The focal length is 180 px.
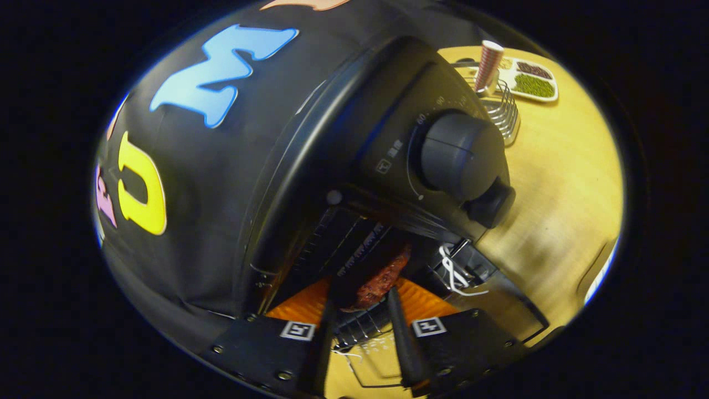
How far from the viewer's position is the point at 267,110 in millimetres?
280

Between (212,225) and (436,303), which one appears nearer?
(436,303)

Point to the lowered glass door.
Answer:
(498, 299)

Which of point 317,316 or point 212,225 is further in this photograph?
point 212,225

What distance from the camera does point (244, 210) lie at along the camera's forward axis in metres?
0.347

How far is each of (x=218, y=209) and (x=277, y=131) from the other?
0.242 metres

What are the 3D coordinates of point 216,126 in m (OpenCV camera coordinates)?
(-0.300, -0.188, 0.258)

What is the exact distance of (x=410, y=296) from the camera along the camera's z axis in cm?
9.5

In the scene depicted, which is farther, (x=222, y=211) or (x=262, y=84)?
(x=222, y=211)

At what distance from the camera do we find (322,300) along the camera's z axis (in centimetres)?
9.6

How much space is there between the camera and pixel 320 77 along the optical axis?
0.260m

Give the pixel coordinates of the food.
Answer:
[383,275]

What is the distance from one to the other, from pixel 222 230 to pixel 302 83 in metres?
0.425

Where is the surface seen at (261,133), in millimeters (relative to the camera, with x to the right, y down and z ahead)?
(-190, -162, 298)

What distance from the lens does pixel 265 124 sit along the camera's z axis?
0.292 meters

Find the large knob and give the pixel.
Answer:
[457,155]

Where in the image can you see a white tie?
(450, 267)

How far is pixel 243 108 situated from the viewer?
263 mm

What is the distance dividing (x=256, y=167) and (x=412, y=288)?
1.170ft

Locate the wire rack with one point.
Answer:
[360, 325]

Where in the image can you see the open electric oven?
(354, 183)

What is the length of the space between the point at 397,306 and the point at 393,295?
0.016m

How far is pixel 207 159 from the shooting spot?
27.1cm
